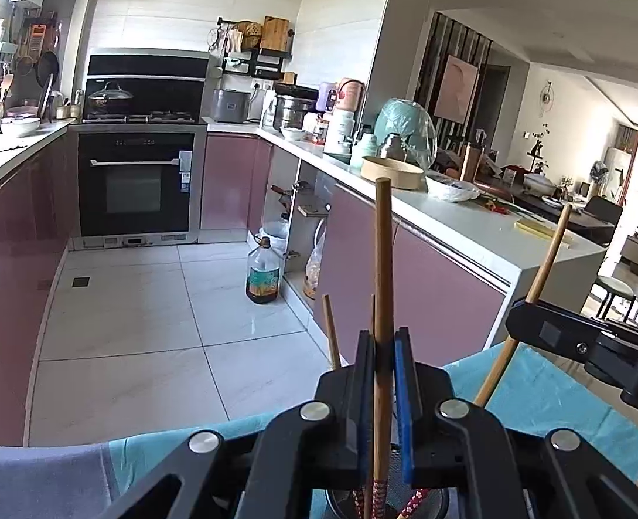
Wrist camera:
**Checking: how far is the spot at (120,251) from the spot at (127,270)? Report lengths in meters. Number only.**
0.25

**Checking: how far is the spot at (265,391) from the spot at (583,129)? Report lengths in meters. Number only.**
5.71

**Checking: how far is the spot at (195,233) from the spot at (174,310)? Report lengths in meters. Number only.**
0.75

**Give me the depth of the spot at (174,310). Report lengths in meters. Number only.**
1.66

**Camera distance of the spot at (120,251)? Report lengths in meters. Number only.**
2.05

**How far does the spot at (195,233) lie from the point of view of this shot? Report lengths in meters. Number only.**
2.28

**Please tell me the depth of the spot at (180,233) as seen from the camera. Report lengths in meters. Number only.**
2.24

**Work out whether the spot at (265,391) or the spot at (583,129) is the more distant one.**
spot at (583,129)

